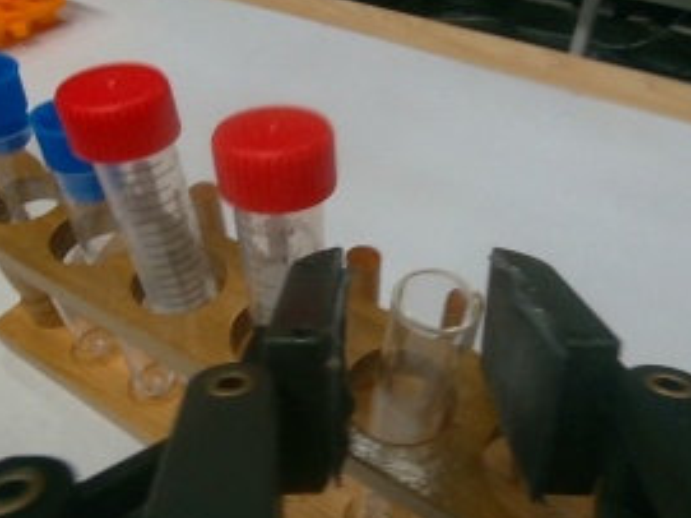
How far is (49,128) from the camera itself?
0.116m

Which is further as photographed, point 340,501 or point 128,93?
point 340,501

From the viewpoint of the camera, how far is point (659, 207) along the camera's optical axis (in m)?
0.277

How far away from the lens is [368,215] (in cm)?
27.7

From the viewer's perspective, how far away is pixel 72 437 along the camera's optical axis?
0.196 m

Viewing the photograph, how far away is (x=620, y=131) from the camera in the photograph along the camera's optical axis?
1.072ft

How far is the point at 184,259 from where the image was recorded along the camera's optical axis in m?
0.123

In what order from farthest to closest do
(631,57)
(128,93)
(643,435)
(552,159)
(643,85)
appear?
(631,57), (643,85), (552,159), (128,93), (643,435)

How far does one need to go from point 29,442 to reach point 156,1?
40.0cm

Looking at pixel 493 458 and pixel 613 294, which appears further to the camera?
pixel 613 294

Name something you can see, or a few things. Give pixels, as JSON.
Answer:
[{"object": "clear uncapped tube", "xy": [421, 371]}]

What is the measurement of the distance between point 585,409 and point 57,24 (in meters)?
0.500

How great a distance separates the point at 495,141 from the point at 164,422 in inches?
9.28

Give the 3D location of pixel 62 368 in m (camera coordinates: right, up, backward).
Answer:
(-0.101, -0.039, -0.199)

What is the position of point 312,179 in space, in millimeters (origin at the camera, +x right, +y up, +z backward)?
(-5, 13, -91)

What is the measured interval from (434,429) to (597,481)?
0.025 meters

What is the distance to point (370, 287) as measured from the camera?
150 mm

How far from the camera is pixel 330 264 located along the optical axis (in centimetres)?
9.0
